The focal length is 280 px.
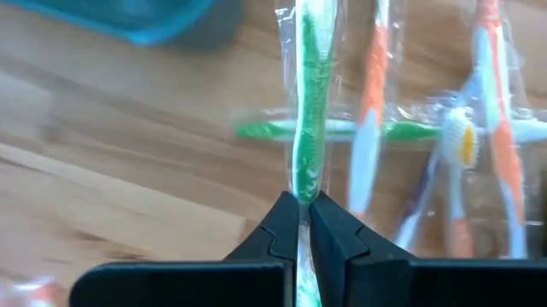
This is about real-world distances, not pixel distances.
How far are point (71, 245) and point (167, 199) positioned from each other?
0.08 m

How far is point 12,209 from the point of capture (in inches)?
7.40

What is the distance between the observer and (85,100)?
178 mm

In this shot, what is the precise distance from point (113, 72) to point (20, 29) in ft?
0.21

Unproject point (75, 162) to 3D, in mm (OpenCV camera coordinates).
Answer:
(-136, 6, 183)

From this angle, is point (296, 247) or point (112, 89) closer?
point (296, 247)

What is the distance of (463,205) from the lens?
0.17 m

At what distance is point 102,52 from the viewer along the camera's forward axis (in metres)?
0.17

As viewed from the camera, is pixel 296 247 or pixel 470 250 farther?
pixel 470 250

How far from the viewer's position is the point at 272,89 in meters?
0.17

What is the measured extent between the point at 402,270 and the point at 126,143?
0.609ft

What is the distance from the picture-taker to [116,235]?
7.39 inches

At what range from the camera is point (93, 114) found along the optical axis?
7.05 inches

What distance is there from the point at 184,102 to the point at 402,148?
0.14 metres

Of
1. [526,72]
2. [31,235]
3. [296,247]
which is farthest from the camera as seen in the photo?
[31,235]

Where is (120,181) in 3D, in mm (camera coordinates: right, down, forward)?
(-106, 19, 183)

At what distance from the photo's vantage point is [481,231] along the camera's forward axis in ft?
0.57

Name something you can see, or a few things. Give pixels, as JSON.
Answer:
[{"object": "green toothbrush", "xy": [309, 101]}]
